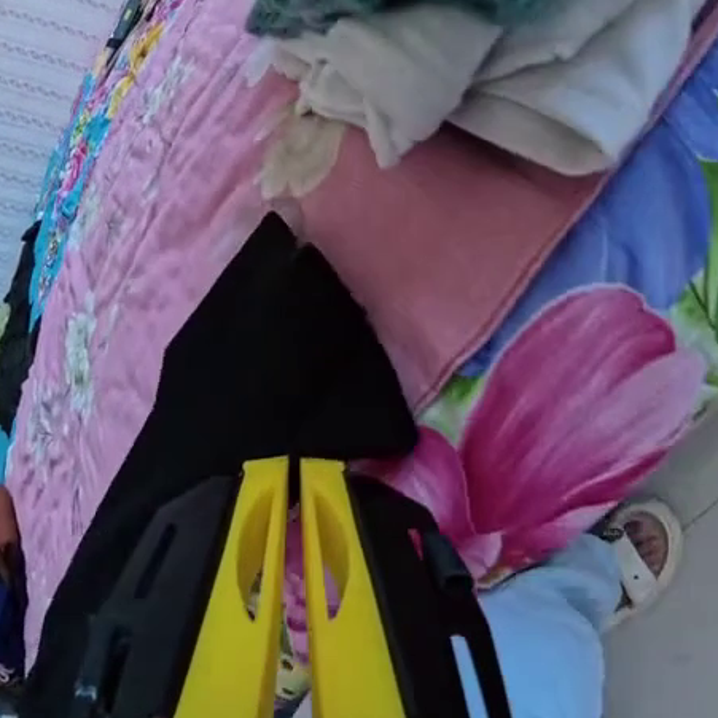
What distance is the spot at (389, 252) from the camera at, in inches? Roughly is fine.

Looks like 7 in.

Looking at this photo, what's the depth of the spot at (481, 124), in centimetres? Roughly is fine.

Its depth is about 14 cm.

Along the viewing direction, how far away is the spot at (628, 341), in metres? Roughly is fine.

0.15 m, roughly.

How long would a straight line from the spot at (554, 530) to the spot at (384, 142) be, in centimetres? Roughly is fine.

Around 16 cm.

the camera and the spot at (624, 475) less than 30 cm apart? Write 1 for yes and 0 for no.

1

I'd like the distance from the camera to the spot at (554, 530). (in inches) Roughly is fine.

I'd estimate 7 in.

